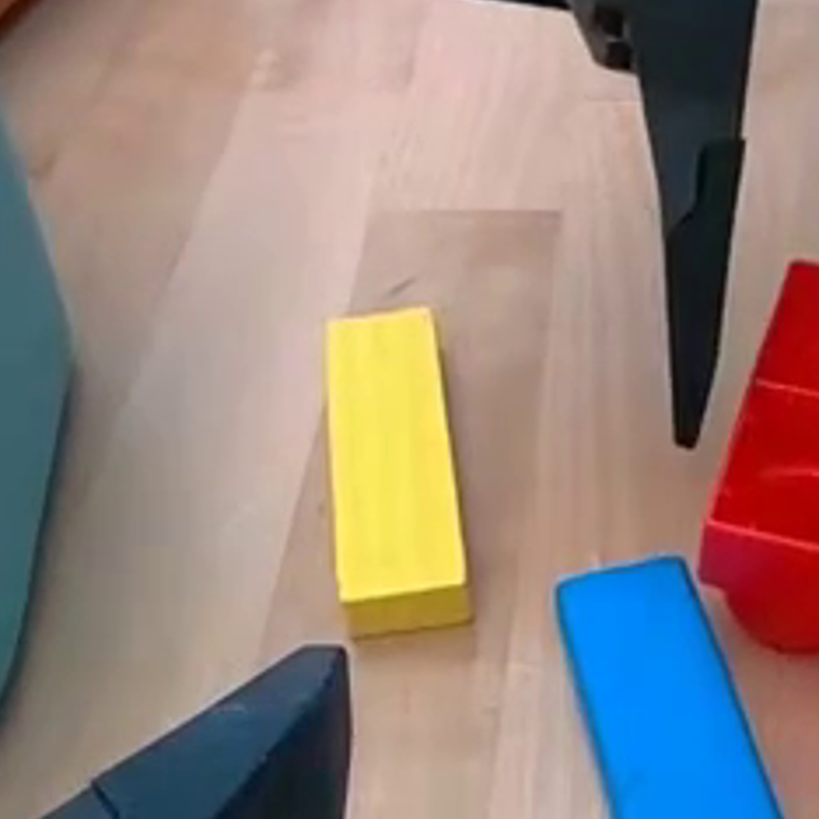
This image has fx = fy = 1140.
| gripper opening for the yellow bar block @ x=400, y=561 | 0.9 inches. |
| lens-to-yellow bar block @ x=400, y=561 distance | 8.2 inches. |
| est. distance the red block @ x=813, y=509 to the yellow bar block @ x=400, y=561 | 2.9 inches. |
